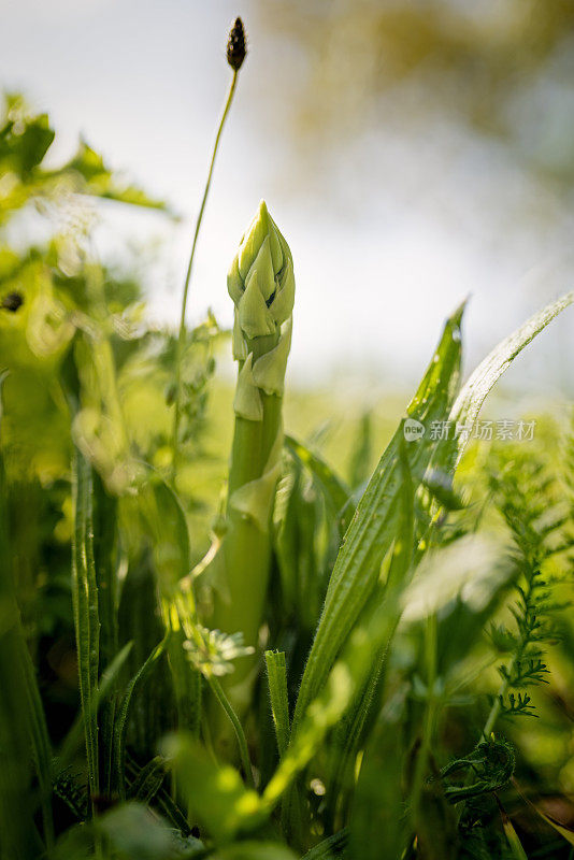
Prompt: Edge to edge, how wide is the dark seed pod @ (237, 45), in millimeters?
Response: Roughly 5 mm.

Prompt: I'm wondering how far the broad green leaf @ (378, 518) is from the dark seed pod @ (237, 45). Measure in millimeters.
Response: roughly 138 mm

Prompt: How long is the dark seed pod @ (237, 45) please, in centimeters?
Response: About 1.5 cm, I think.

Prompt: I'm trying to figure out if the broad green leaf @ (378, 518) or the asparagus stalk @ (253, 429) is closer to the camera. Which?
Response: The broad green leaf.

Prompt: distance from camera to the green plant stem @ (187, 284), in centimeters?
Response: Around 23.2 cm.

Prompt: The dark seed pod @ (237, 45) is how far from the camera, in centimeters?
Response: It's about 22.3 cm away.

